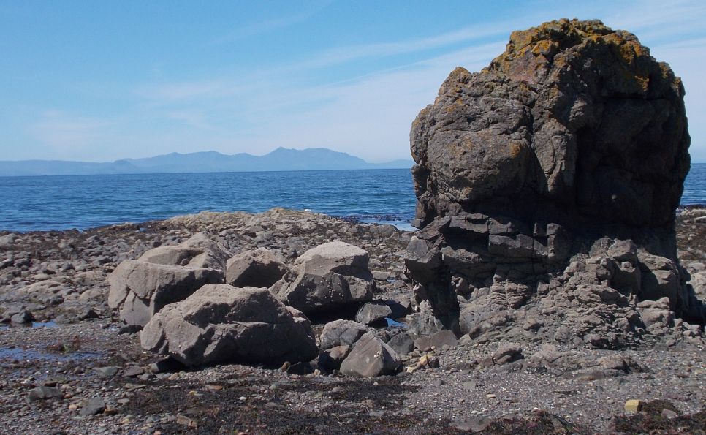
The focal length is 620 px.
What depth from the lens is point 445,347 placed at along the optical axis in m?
12.0

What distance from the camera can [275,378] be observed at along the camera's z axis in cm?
1089

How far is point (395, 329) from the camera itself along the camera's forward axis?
47.1 ft

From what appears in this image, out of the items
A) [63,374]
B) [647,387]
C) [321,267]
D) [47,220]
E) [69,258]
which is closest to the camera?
[647,387]

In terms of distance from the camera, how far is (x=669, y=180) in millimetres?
12961

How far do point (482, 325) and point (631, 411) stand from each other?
3.86m

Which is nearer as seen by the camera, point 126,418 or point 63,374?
point 126,418

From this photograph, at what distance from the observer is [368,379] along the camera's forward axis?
10.6 metres

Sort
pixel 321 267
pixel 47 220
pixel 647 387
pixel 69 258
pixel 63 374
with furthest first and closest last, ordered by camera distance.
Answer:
pixel 47 220 > pixel 69 258 > pixel 321 267 > pixel 63 374 > pixel 647 387

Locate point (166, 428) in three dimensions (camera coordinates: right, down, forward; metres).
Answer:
(-2.55, 2.89, 8.54)

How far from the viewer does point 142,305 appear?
1456 cm

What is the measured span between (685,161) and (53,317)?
15794mm

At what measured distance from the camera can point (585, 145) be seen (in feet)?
40.1

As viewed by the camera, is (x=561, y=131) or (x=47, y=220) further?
(x=47, y=220)

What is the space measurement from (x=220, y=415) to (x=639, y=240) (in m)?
8.87

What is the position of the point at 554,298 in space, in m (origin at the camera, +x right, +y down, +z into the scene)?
(3.72, 1.50, 11.52)

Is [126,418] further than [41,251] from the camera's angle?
No

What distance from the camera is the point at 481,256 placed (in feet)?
40.1

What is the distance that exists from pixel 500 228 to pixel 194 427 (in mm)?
6626

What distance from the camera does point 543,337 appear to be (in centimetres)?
1110

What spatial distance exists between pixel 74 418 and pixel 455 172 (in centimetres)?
776

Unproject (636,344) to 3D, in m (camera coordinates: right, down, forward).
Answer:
(4.88, 2.19, 10.74)

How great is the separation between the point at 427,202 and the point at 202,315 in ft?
17.8
